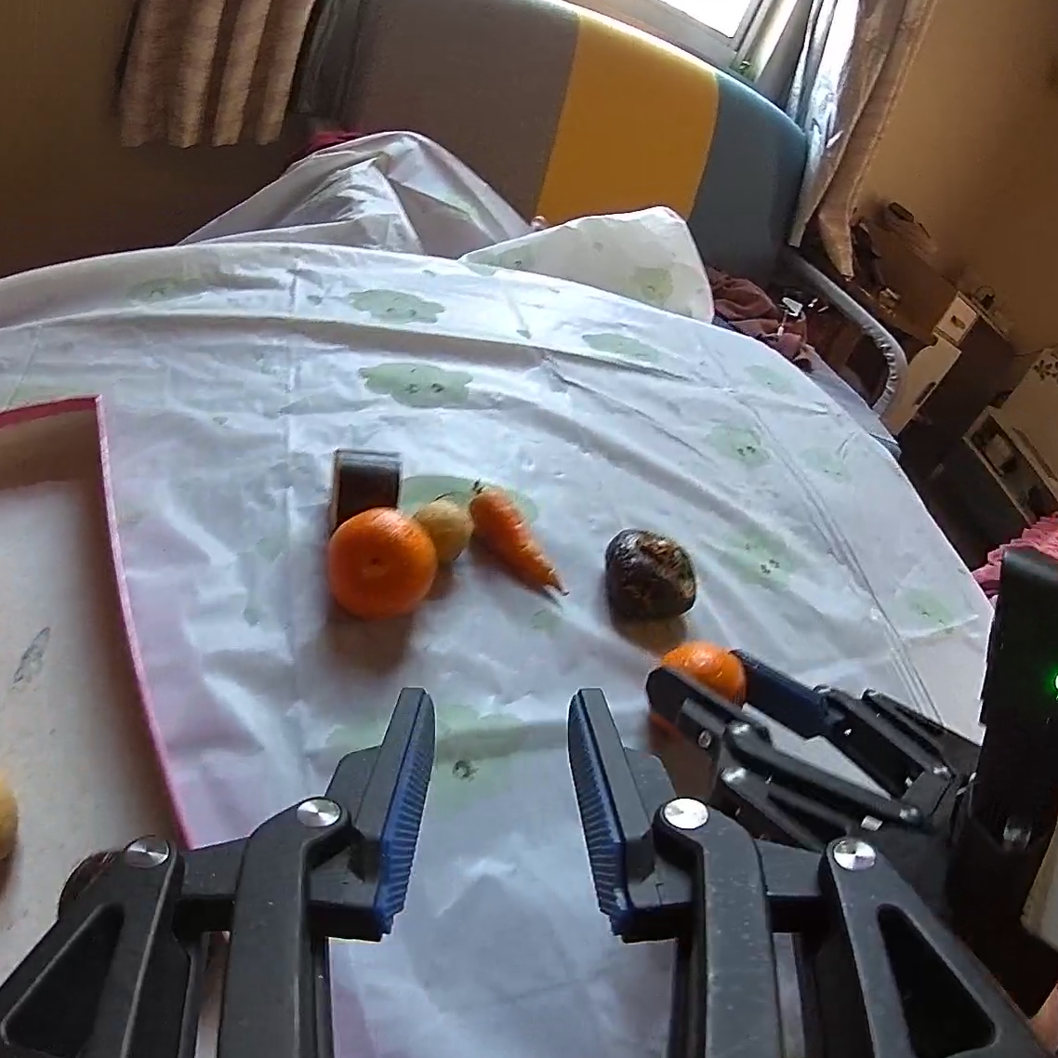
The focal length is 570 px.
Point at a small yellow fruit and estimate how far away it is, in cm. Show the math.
Pixel: (443, 518)
Edge pixels: (433, 501), (461, 551)
Size in pixels = sqrt((461 - 433)^2 + (551 - 501)^2) = 57 px
Actual size ≈ 2.4 cm
Distance from the camera = focal length * actual size / size in pixels = 570 * 2.4 / 57 = 24.0 cm
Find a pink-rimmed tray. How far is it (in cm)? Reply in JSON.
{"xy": [29, 526], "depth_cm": 18.3}
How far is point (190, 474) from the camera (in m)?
0.234
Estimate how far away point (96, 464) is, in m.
0.212
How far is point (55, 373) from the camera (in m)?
0.238
